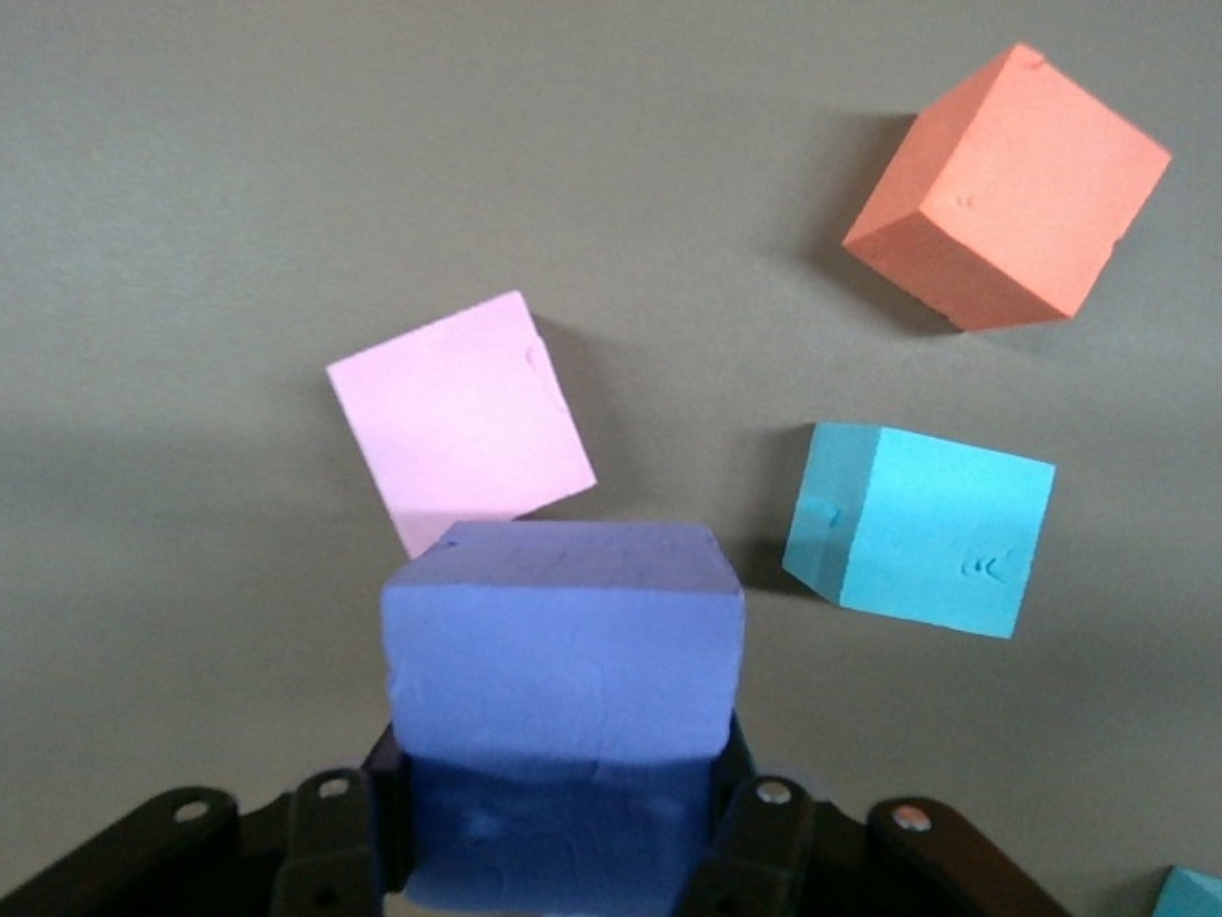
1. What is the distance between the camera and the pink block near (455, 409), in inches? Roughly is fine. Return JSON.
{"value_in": 8}
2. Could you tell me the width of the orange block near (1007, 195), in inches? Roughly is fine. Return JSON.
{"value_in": 3}
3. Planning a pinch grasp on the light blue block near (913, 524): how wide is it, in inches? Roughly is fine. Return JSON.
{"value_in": 3}
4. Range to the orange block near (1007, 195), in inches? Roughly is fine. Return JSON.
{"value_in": 9}
